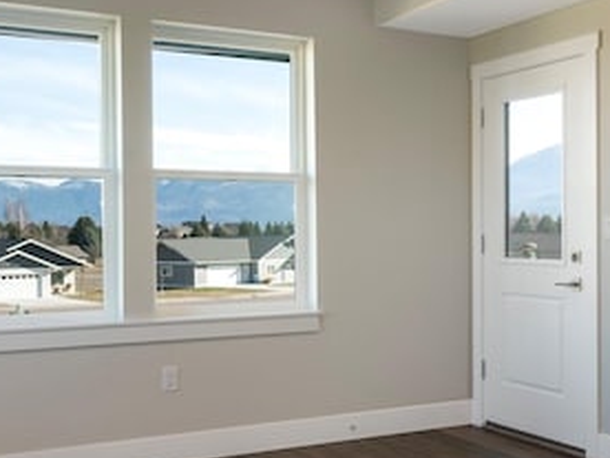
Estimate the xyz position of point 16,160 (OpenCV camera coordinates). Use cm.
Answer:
(-137, -33, 456)

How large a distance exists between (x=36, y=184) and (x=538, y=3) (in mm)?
2674

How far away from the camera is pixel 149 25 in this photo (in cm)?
471

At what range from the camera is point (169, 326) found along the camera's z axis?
4.72 m

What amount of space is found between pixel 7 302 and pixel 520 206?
107 inches

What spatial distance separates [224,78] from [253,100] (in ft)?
0.65

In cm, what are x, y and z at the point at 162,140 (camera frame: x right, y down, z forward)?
(-73, -46, 485)

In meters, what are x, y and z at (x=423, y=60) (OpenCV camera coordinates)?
(0.71, -1.01, 5.33)

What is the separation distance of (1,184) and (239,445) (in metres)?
1.77

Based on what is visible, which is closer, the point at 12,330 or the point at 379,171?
the point at 12,330

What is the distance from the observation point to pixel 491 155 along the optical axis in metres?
5.23

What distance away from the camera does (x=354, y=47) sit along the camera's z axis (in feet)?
16.9

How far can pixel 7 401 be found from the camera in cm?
441

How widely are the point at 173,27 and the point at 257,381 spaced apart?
75.6 inches

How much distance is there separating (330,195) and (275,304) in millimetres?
686

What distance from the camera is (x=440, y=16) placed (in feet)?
16.0

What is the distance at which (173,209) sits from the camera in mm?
4883

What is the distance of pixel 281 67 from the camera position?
516 centimetres

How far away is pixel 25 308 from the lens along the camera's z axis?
182 inches
